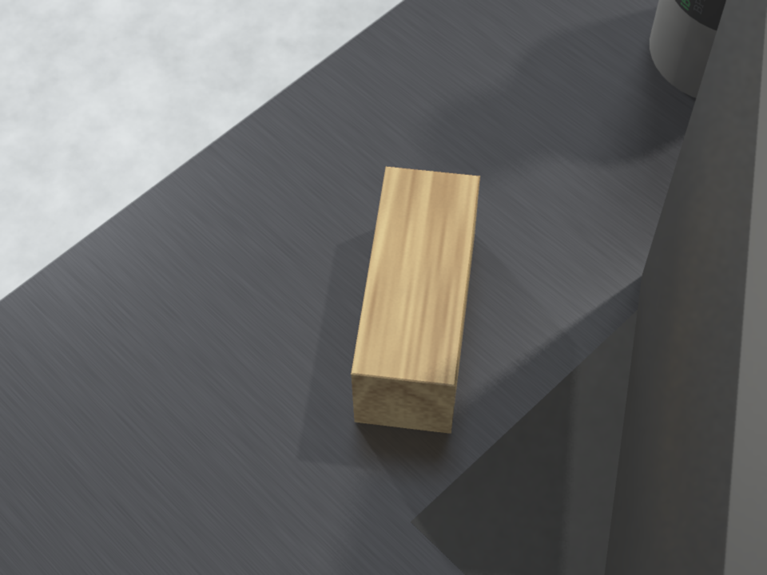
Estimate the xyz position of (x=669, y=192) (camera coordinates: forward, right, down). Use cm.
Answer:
(42.8, 9.5, -3.2)

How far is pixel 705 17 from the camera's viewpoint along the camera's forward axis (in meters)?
0.487

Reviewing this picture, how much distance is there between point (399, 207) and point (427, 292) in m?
0.036

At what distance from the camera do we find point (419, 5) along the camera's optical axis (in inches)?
21.72

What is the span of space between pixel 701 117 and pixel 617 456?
0.131 m

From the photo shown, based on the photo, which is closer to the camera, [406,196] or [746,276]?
[746,276]

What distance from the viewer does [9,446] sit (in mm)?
446

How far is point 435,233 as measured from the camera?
44.6cm

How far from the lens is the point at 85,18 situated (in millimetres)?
1406

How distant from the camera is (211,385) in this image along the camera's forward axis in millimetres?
458

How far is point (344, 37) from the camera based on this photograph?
54.67 inches

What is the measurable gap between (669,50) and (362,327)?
0.187m

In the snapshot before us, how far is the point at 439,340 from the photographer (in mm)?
424

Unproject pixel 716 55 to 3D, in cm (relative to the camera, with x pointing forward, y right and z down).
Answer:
(35.7, 9.3, -6.5)

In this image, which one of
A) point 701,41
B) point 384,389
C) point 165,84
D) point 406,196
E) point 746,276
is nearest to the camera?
point 746,276

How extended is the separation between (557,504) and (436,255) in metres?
0.094

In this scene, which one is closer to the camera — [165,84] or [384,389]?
[384,389]

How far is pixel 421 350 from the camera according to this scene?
42.2 cm

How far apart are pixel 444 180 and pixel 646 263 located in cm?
8.0

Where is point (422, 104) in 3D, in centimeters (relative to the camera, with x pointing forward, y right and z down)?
(52.3, 1.6, -7.5)

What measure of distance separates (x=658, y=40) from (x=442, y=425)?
0.633 feet

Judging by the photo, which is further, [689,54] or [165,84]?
[165,84]

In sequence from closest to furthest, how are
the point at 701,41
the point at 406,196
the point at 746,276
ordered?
the point at 746,276 → the point at 406,196 → the point at 701,41
